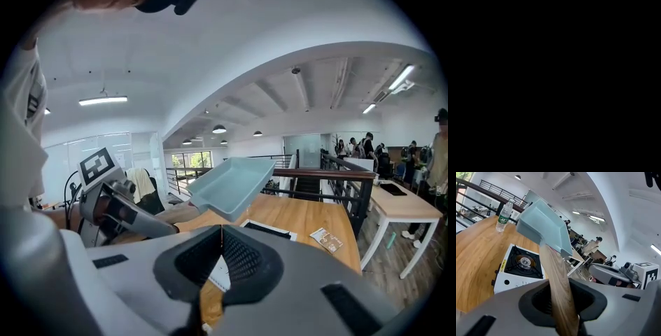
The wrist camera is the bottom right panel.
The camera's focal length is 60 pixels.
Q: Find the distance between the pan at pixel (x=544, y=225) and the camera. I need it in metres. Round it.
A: 0.19 metres
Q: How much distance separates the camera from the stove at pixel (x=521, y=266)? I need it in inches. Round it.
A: 13 inches
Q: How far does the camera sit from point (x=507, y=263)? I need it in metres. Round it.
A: 0.28 metres
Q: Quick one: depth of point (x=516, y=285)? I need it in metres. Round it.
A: 0.24 metres
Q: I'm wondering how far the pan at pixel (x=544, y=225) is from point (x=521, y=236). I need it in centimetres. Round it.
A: 64 centimetres
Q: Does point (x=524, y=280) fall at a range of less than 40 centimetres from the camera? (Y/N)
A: Y
